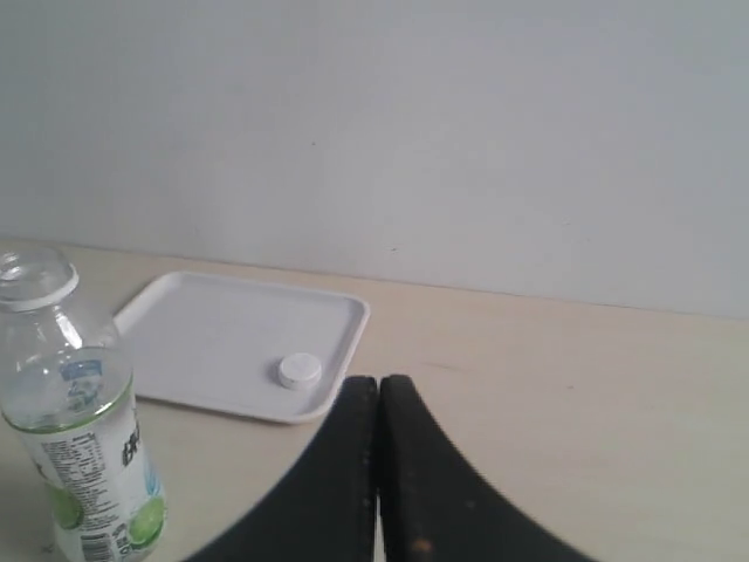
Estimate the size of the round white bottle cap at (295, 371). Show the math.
Real size ≈ 3.9 cm
Endpoints: (279, 371), (321, 371)
Size in the image = 321 − 279 = 42 px
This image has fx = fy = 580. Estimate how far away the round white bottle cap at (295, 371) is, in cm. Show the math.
Depth = focal length × real size ÷ size in the image = 580 × 3.9 ÷ 42 = 53.9 cm
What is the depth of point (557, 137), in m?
0.572
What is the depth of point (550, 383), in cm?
54.6
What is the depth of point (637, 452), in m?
0.477
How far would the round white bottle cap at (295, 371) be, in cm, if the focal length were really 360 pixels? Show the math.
Depth = focal length × real size ÷ size in the image = 360 × 3.9 ÷ 42 = 33.4 cm
